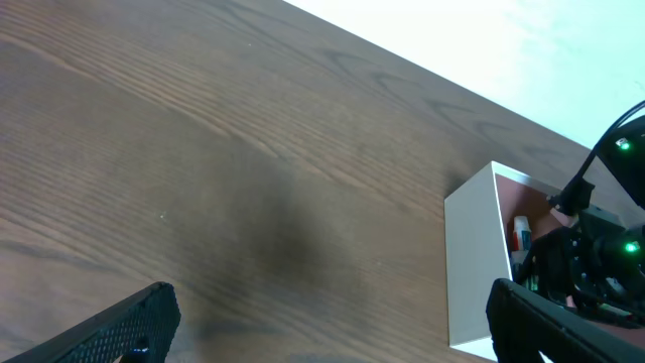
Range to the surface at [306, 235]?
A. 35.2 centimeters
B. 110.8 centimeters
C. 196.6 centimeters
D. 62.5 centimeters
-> A
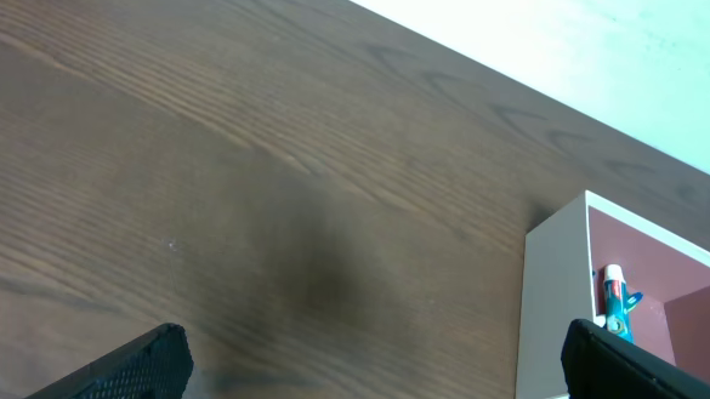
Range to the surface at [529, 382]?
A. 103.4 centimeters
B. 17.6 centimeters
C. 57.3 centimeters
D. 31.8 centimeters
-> D
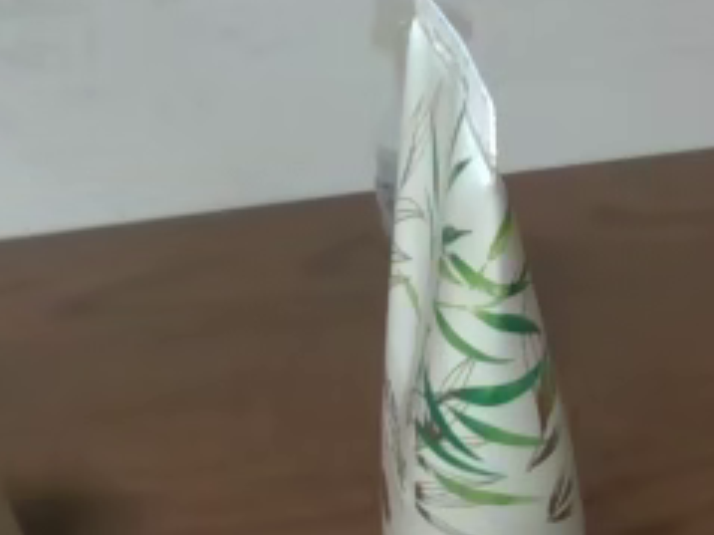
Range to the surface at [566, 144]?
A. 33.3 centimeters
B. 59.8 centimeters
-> B
